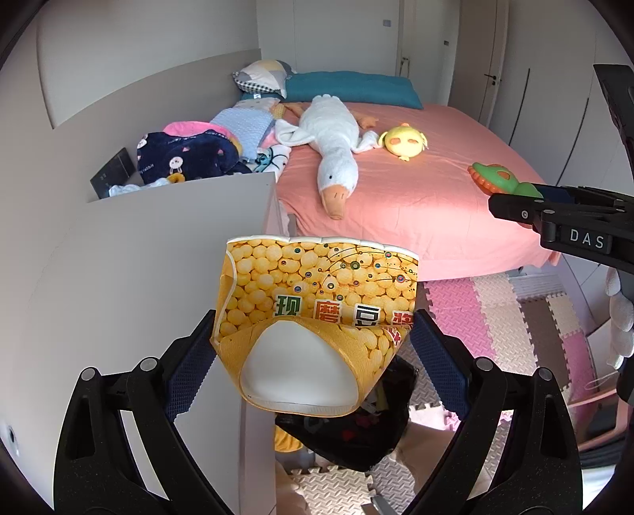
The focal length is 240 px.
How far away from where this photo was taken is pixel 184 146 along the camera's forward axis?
524 mm

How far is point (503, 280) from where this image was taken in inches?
42.19

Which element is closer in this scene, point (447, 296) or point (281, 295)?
point (281, 295)

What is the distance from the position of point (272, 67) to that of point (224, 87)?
49.6 cm

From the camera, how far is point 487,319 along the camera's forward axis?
935mm

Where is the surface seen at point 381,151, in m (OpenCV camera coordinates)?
(0.289, -0.460, 1.021)

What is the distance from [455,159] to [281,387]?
1.26m

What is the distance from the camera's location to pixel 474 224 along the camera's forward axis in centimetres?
82.6

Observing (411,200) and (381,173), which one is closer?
(411,200)

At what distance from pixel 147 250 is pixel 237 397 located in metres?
0.24

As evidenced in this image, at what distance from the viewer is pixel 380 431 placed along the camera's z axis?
0.65 meters

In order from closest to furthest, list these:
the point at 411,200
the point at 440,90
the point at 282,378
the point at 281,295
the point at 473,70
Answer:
the point at 282,378 < the point at 281,295 < the point at 411,200 < the point at 473,70 < the point at 440,90

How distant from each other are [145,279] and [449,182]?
3.410ft

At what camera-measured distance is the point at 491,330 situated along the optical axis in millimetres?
894

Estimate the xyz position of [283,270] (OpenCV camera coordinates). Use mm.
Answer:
(-17, 9, 117)

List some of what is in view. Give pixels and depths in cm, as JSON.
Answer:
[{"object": "foam floor mat", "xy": [495, 317], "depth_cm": 93.6}, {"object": "grey table", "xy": [139, 258], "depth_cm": 26.8}]

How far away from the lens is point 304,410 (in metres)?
0.09

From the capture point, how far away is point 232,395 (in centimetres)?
17.1
